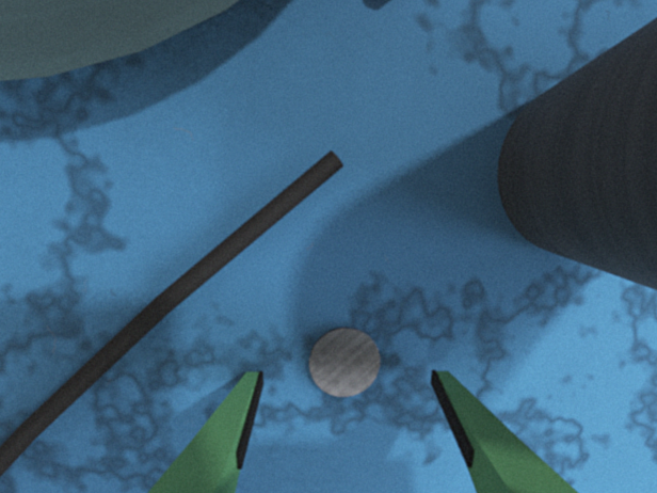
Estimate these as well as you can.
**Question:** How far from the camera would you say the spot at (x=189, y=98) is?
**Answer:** 9.3 cm

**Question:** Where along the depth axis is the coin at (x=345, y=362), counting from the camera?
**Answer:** 10.3 cm

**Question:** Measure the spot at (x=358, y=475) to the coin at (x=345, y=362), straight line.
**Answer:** 3.9 cm

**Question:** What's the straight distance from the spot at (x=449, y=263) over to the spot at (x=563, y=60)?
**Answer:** 6.8 cm

